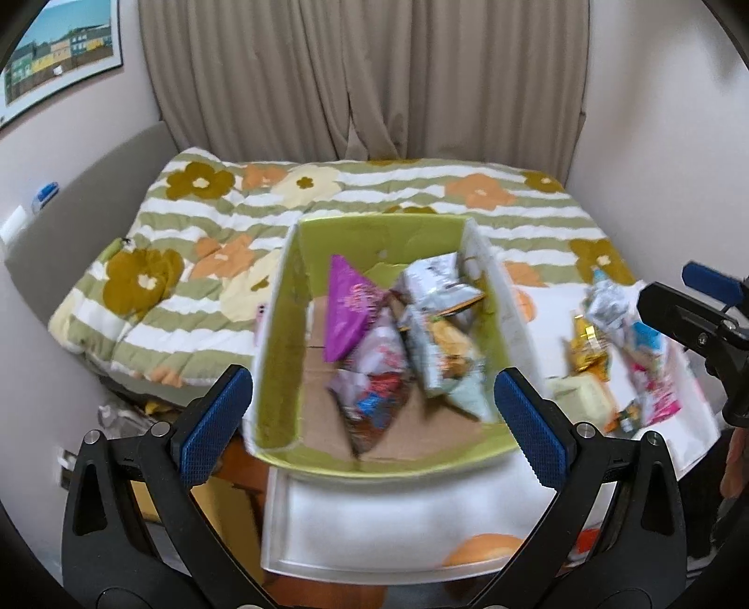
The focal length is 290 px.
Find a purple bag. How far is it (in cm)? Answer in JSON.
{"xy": [346, 305], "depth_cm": 31.9}
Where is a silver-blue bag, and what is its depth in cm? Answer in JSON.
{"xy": [608, 309], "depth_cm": 35.2}
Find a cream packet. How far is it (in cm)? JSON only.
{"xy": [576, 398], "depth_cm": 27.9}
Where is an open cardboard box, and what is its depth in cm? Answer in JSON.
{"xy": [281, 356], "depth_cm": 28.5}
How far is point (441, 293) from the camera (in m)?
0.350
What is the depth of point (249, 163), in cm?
118.7
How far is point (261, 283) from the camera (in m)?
0.740
